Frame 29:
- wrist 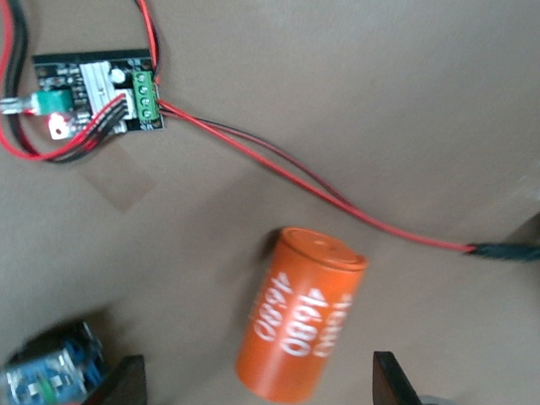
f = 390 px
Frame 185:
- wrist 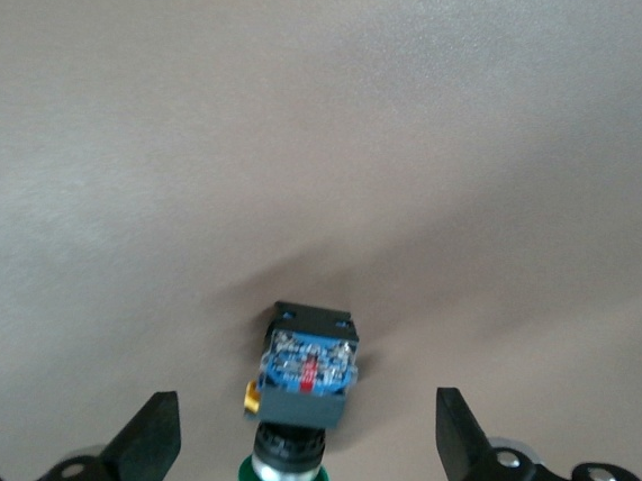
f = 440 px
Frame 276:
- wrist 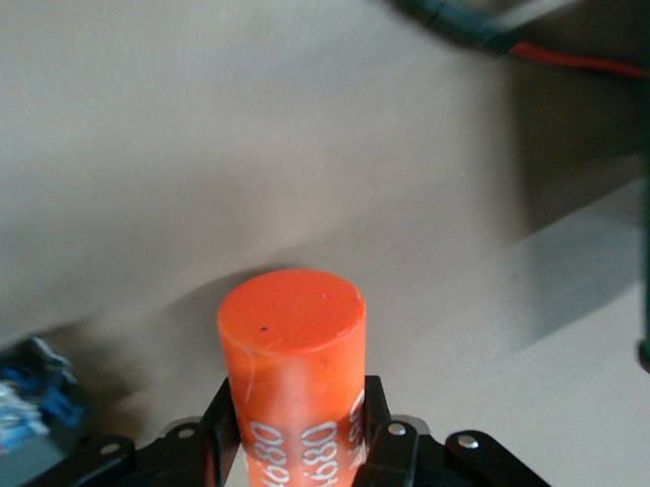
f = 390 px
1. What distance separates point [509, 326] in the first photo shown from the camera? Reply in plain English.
Point [509, 326] in the first photo shown has a depth from the camera of 0.25 metres.
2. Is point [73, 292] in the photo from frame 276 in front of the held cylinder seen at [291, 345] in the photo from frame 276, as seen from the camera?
no
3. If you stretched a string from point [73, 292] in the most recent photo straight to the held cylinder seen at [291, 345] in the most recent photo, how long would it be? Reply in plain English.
As the crow flies, point [73, 292] in the most recent photo to the held cylinder seen at [291, 345] in the most recent photo is 0.09 metres.
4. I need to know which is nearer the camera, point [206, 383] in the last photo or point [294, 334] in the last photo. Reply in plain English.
Between point [206, 383] in the last photo and point [294, 334] in the last photo, the lens is nearest to point [294, 334] in the last photo.
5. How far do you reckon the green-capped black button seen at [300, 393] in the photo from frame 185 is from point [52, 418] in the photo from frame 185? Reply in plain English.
From the green-capped black button seen at [300, 393] in the photo from frame 185 to point [52, 418] in the photo from frame 185 it is 0.11 metres.
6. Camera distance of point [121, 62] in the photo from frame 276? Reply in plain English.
Point [121, 62] in the photo from frame 276 sits 0.12 metres from the camera.
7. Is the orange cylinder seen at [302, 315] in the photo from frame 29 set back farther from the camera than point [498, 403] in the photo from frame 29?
no
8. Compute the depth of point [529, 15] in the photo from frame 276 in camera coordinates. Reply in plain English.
Point [529, 15] in the photo from frame 276 lies at roughly 0.16 metres from the camera.
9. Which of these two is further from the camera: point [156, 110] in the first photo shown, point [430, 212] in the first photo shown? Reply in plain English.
Of point [156, 110] in the first photo shown and point [430, 212] in the first photo shown, the one with the larger depth is point [430, 212] in the first photo shown.
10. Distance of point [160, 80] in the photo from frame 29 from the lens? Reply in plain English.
The distance between the camera and point [160, 80] in the photo from frame 29 comes out to 0.18 metres.
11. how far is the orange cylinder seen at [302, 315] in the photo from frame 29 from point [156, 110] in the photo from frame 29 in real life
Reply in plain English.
The distance from point [156, 110] in the photo from frame 29 to the orange cylinder seen at [302, 315] in the photo from frame 29 is 0.12 metres.
